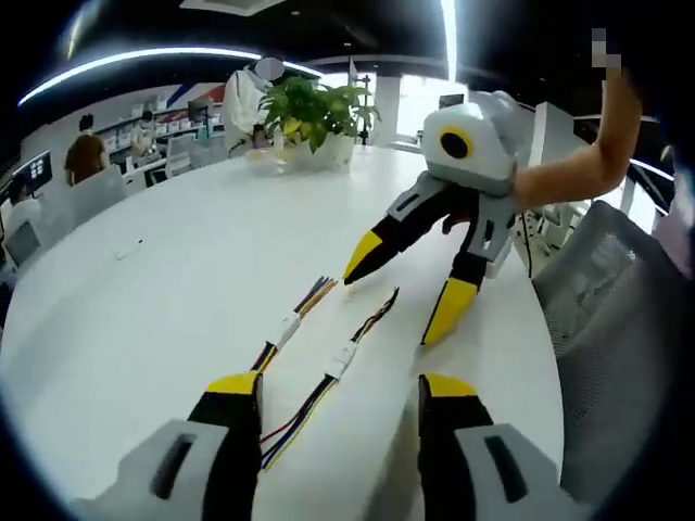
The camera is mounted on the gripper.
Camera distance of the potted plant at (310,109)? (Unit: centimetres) In camera coordinates, the potted plant at (310,109) has a depth of 52.0 centimetres.
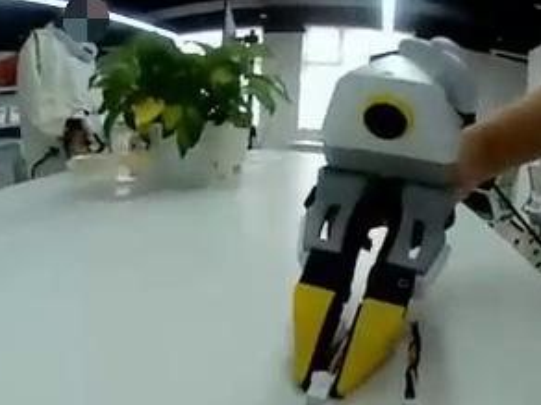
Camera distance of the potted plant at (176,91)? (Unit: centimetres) In camera coordinates, the potted plant at (176,91) has a depth of 65.2 centimetres.
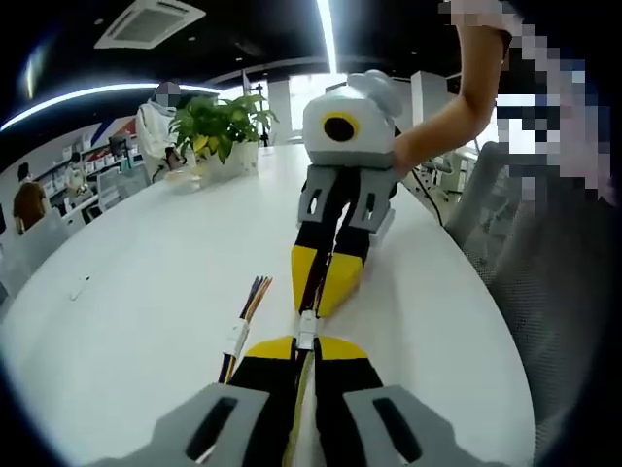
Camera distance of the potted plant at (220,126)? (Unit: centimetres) In camera coordinates, the potted plant at (220,126) has a depth of 51.1 centimetres.
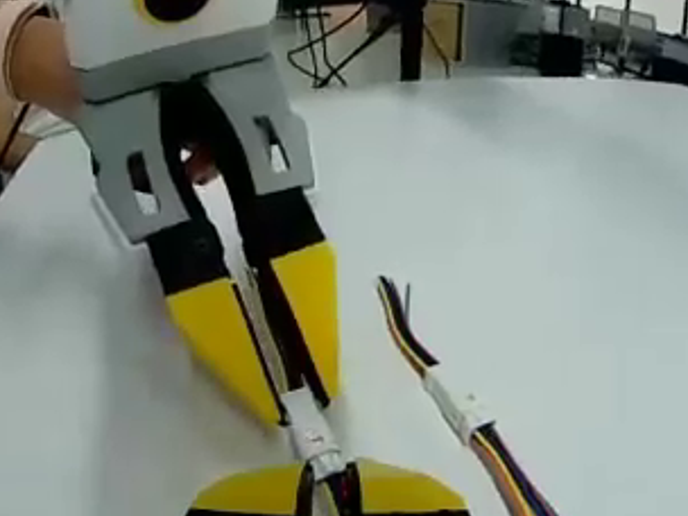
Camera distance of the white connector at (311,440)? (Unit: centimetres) In camera coordinates, the white connector at (311,440) has a depth of 13.1 centimetres.
